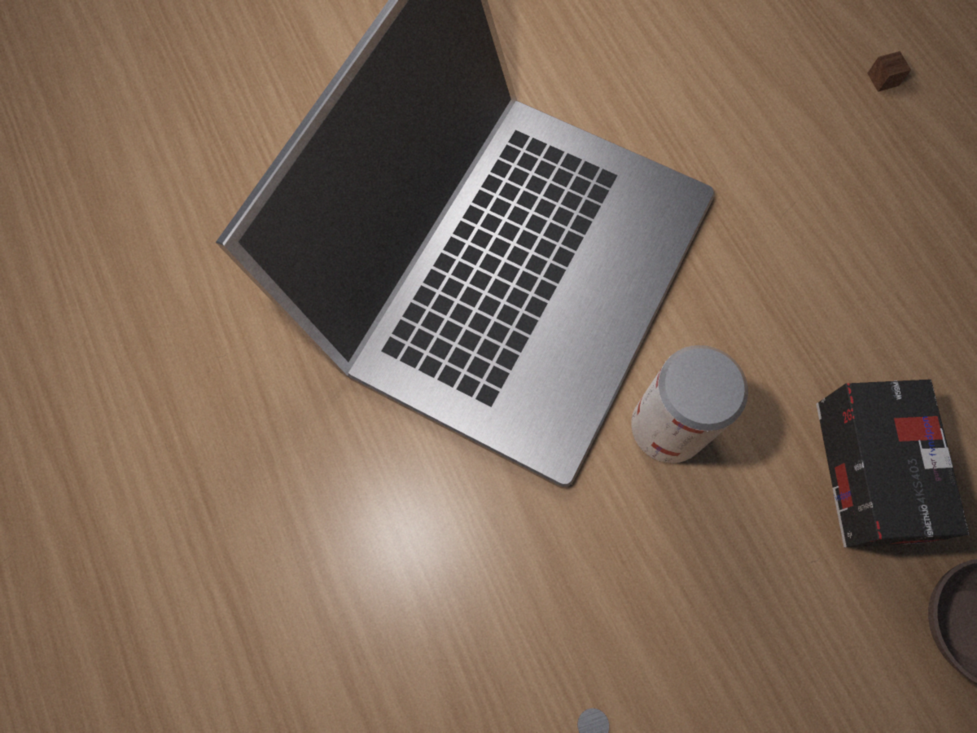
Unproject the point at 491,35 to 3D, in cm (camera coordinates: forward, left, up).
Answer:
(70.6, -0.3, 29.9)

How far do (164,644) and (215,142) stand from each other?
47.2cm

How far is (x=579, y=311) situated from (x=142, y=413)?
15.69 inches

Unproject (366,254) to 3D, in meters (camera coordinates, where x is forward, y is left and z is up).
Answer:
(0.655, 0.102, 0.094)

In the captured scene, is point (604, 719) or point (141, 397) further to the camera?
point (141, 397)

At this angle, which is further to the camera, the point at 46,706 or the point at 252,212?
the point at 46,706

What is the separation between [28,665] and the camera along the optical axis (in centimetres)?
62.3

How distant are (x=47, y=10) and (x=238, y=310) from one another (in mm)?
421

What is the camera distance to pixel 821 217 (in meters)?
0.757

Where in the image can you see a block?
[889, 71]

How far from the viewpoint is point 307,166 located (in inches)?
21.99

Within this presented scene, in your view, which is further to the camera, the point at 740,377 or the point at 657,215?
the point at 657,215

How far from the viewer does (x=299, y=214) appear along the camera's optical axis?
568 millimetres

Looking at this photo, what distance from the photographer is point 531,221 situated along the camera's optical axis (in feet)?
2.425

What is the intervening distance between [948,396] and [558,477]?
0.361 meters

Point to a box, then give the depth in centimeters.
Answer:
(890, 464), 61.6 centimeters

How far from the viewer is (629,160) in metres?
0.762

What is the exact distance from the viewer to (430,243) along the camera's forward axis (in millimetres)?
732

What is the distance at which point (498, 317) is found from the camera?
0.707 meters
